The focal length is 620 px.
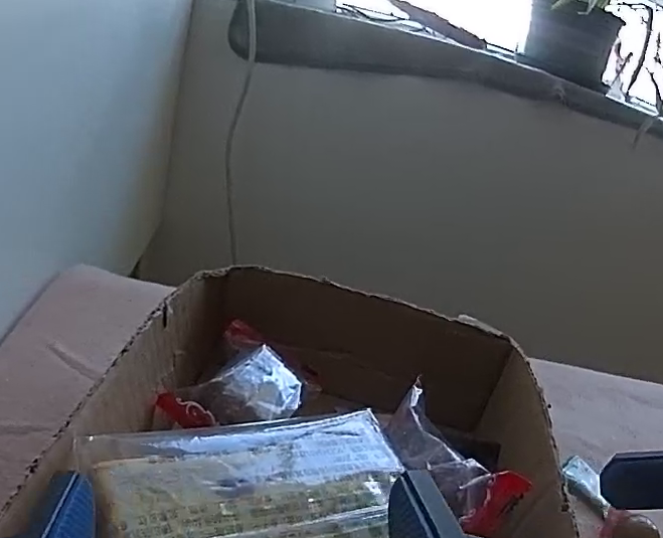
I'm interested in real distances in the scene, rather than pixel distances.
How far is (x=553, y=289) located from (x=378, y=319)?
24.49 inches

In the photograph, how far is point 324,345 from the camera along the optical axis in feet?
1.072

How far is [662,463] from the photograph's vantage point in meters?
0.166

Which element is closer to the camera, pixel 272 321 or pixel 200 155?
pixel 272 321

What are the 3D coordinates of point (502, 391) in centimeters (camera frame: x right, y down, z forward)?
(8.8, 6.0, 30.2)

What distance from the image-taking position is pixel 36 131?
1.044 ft

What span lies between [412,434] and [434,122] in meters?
0.597

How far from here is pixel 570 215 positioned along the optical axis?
0.820m

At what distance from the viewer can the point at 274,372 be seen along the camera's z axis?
27.1 centimetres

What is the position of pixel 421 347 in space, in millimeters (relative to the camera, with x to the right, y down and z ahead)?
(47, 40, 319)

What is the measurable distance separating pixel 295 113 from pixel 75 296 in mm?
456

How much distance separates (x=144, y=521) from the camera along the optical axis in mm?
155

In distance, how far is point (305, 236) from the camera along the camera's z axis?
81.0 centimetres

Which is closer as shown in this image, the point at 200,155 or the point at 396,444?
the point at 396,444

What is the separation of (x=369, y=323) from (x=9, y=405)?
18.5cm

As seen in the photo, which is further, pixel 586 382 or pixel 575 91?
pixel 575 91

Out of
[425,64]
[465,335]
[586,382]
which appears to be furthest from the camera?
[425,64]

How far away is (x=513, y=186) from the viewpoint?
80.0 cm

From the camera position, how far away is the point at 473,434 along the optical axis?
32.3cm

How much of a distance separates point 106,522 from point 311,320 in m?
0.183

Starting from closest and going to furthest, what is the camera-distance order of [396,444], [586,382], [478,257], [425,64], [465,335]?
[396,444]
[465,335]
[586,382]
[425,64]
[478,257]

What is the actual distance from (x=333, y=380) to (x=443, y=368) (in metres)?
0.059

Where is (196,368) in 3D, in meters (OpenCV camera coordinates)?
(-0.068, 0.051, 0.307)
